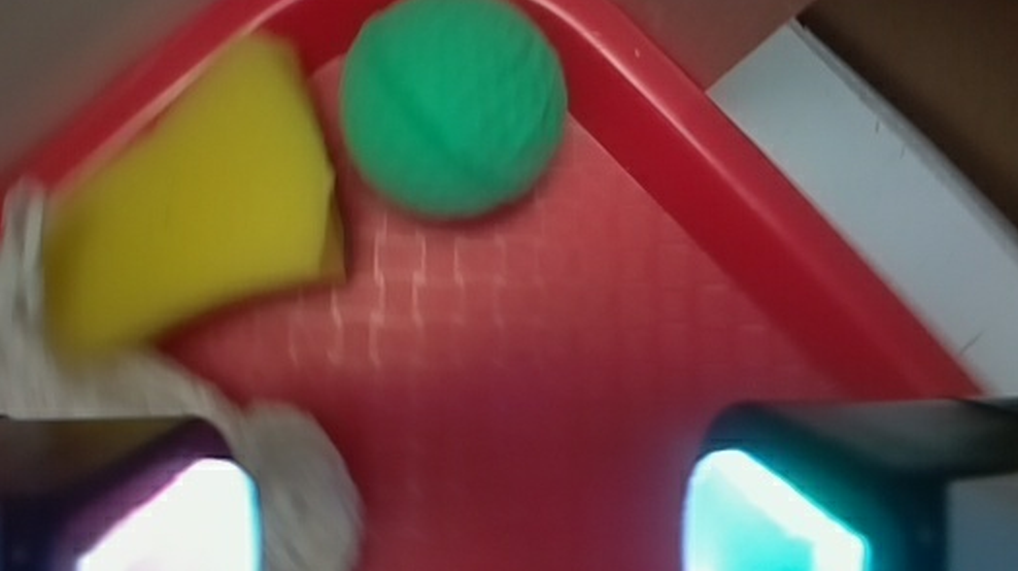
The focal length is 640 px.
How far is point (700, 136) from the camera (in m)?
0.123
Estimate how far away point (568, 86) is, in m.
0.136
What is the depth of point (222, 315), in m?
0.129
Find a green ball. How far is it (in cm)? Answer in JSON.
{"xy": [453, 100], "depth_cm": 11.1}
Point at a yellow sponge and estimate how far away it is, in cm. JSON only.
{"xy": [212, 212], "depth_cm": 11.8}
